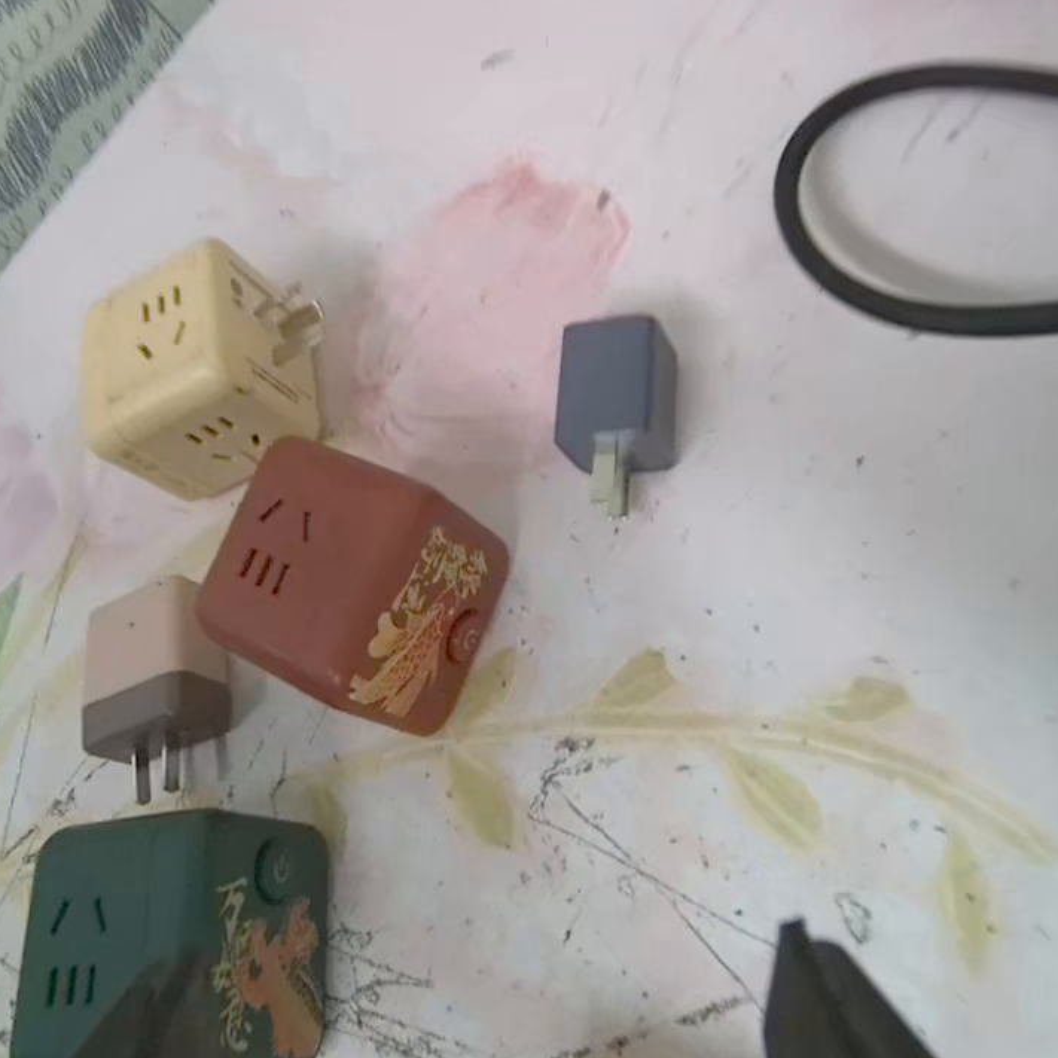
* **closer to camera (the yellow plug at pixel (200, 337) vs the brown adapter at pixel (359, 573)):** the brown adapter
* **object width the brown adapter at pixel (359, 573):** 74 mm
